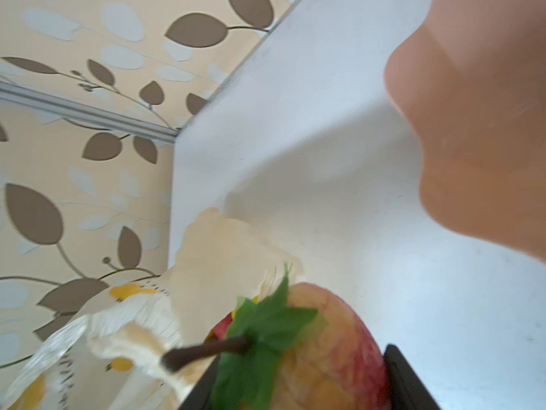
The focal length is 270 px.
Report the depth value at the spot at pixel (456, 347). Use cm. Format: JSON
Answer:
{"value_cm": 18.2}
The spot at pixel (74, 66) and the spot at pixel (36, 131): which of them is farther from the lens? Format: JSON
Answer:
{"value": "spot at pixel (36, 131)"}
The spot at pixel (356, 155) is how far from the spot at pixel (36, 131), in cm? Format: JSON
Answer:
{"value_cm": 81.8}
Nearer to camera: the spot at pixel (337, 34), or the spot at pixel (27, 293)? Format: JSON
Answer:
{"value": "spot at pixel (337, 34)"}
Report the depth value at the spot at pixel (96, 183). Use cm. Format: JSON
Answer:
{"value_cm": 79.7}
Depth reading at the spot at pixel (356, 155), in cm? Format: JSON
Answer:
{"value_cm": 28.0}
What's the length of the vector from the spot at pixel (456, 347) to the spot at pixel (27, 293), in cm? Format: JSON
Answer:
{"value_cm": 86.1}
